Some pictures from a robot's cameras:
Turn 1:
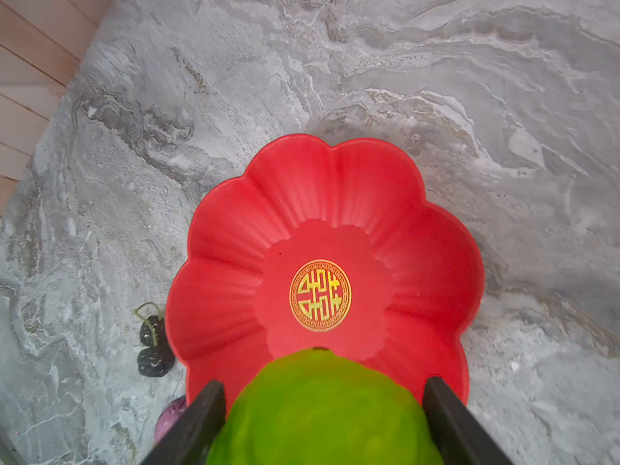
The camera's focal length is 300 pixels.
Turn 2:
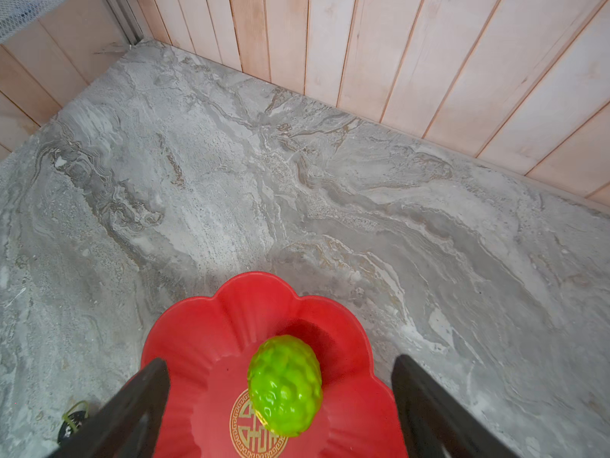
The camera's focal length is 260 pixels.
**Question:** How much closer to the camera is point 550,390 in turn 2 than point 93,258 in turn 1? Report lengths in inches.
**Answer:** 4.8 inches

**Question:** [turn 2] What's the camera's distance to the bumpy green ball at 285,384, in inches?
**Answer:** ~8.0 inches

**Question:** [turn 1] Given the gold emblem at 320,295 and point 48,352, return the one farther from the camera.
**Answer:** Point 48,352

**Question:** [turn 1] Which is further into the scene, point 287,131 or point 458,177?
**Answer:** Point 287,131

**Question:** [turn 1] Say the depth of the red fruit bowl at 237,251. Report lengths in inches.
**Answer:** ~11.6 inches

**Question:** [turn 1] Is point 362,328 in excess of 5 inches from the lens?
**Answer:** Yes

